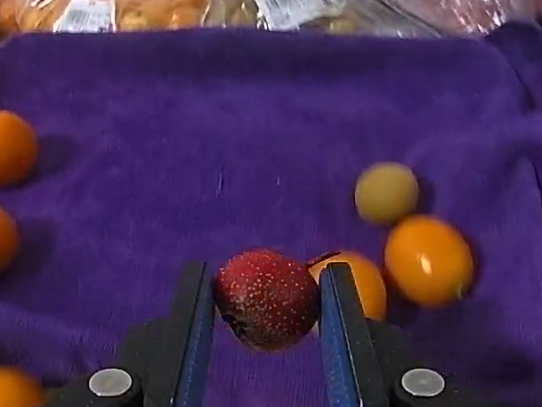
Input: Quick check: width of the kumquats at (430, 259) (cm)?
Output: 3.1 cm.
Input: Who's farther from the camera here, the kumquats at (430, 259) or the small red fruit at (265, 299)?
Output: The kumquats.
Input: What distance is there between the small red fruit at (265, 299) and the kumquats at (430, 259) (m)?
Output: 0.096 m.
